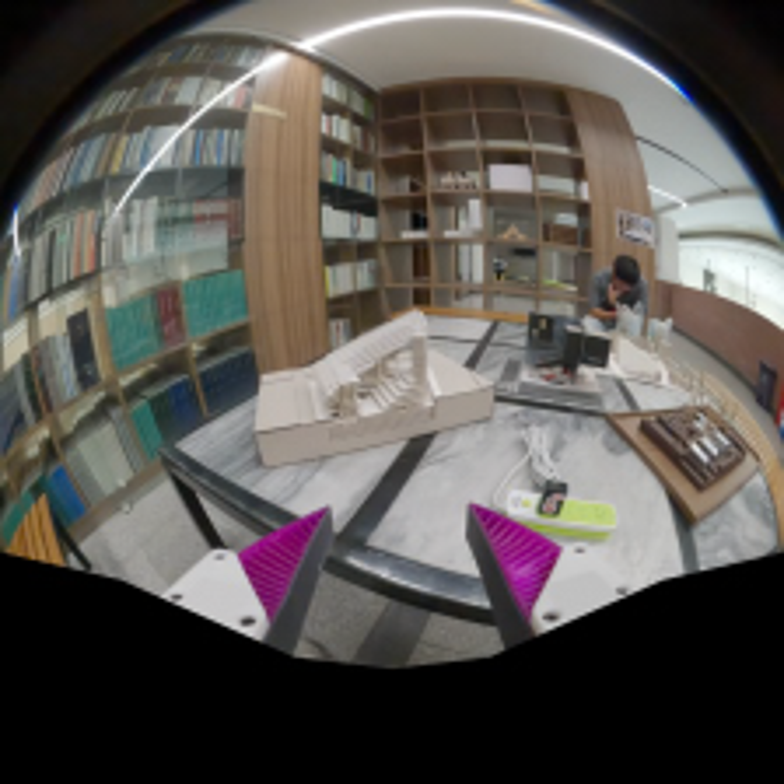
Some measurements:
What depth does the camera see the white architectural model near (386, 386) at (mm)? 682 mm
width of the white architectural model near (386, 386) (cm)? 23.0 cm
